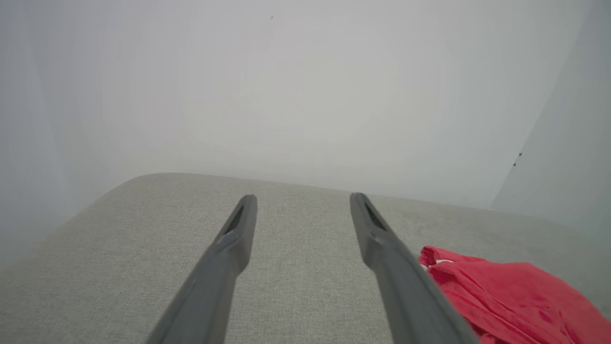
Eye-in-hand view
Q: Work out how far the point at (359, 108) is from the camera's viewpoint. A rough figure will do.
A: 62 centimetres
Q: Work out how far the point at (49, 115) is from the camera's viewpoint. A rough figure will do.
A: 58 centimetres
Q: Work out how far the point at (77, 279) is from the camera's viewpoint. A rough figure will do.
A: 24 centimetres
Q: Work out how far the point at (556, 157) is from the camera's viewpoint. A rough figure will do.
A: 80 centimetres
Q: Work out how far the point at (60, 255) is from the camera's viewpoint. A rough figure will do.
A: 27 centimetres
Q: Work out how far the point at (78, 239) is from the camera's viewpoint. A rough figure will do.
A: 30 centimetres
